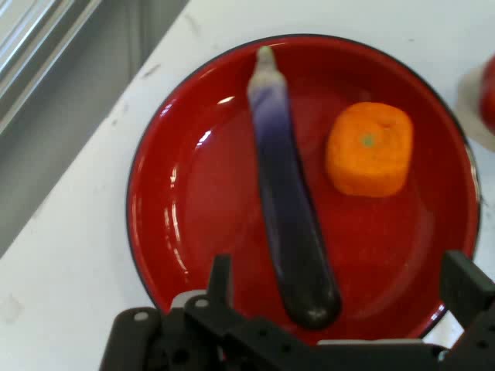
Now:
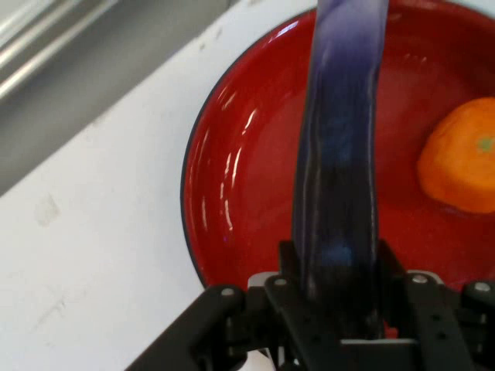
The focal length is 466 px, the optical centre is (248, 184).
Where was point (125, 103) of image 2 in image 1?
[58, 190]
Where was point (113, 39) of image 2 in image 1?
[31, 136]
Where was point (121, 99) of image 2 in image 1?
[53, 188]
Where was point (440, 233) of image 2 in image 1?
[361, 221]
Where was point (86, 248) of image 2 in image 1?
[58, 334]
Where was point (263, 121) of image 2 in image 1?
[187, 171]
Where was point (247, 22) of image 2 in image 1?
[149, 90]
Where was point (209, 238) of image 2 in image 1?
[169, 288]
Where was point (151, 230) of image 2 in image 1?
[114, 298]
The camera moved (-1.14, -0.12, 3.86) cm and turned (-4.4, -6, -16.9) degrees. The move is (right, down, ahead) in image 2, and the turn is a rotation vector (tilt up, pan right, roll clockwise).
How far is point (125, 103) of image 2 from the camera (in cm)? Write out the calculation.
In image 1: (58, 190)
Lens distortion: small
Corrected for the turn = (58, 190) rotated by (4.4, 6, 16.9) degrees = (122, 108)
Disparity in y = 108 − 103 = 5 px, too small to triangulate
Depth ≈ 37.9 cm
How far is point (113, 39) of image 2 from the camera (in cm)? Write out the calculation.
In image 1: (31, 136)
Lens distortion: small
Corrected for the turn = (31, 136) rotated by (4.4, 6, 16.9) degrees = (112, 50)
Disparity in y = 50 − 39 = 11 px
Pixels from centre = 50 − 184 = -134 px
Depth = (focal length × move down − pixels from centre × move ahead) / disparity = (466 × (-0.12) − (-134) × 3.86) / 11 = (-55.92 − (-517.24)) / 11 = 461.32 / 11 = 41.9 cm
